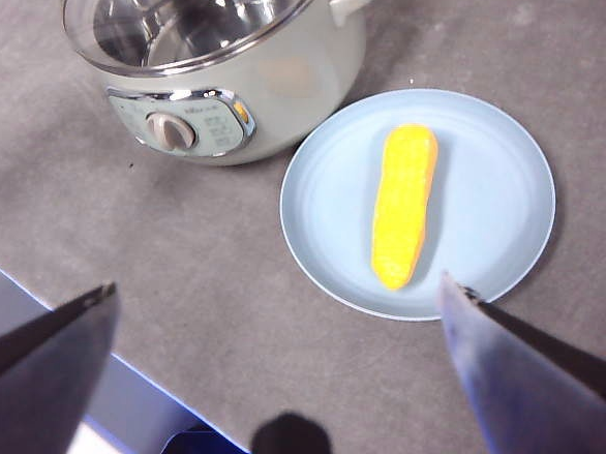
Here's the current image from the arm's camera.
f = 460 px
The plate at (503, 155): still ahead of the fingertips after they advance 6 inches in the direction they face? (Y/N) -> Y.
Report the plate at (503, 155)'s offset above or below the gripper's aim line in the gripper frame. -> Down 1.0 inches.
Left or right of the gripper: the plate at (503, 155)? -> right
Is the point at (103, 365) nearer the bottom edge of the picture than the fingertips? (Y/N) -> Y.
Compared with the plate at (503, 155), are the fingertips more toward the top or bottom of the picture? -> Bottom.
